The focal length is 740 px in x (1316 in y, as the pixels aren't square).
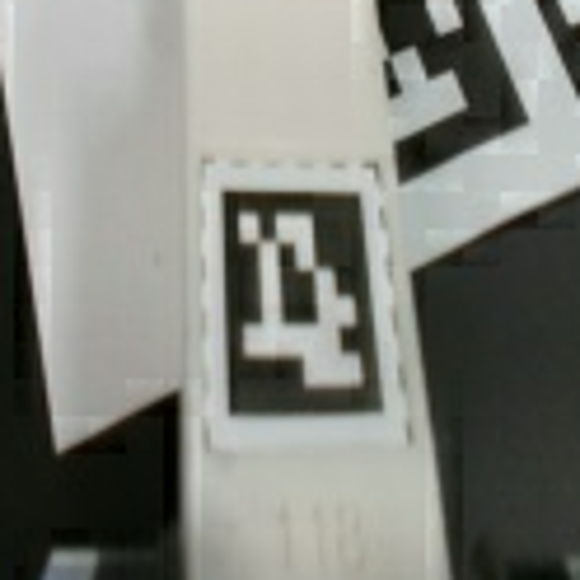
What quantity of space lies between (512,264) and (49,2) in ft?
0.32

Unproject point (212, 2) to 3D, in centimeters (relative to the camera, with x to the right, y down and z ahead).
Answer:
(-1.1, -2.3, 10.3)

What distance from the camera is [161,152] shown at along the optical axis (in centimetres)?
13.9

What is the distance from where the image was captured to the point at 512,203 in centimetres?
14.8

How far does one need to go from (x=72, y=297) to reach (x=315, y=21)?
5.1cm

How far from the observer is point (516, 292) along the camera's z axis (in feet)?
0.46

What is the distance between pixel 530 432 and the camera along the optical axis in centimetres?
13.1

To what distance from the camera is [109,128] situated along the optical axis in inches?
5.46

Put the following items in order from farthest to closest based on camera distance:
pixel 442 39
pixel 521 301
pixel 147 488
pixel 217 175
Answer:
1. pixel 442 39
2. pixel 521 301
3. pixel 147 488
4. pixel 217 175

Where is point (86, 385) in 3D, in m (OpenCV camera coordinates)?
(-0.033, 0.009, 0.121)

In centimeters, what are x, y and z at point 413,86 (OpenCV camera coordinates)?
(2.6, -2.4, 15.5)

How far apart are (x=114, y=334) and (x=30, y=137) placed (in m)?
0.03

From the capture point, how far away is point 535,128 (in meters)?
0.16

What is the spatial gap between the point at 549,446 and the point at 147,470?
69mm

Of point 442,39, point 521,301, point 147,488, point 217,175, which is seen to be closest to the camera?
point 217,175

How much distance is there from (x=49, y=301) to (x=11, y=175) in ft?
0.06

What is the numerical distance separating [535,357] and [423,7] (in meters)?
0.05

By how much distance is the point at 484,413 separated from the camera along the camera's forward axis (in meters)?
0.13

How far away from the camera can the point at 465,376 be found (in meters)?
0.13

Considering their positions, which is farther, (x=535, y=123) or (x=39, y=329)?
(x=535, y=123)

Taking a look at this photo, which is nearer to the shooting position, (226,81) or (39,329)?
(226,81)

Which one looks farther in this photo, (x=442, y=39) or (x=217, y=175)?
(x=442, y=39)

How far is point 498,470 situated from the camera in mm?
128
